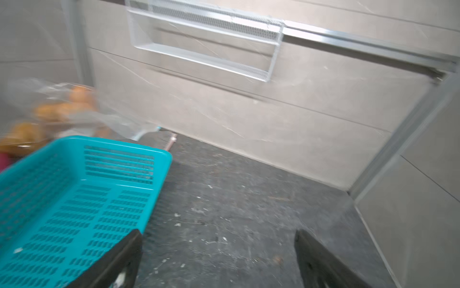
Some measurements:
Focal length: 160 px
In the pointing direction, the distance still to close between the jaws and the teal basket seen at (79, 193) is 9 inches.
The arm's lateral step to align the jaws with the teal basket seen at (79, 193) is 13 inches to the left.
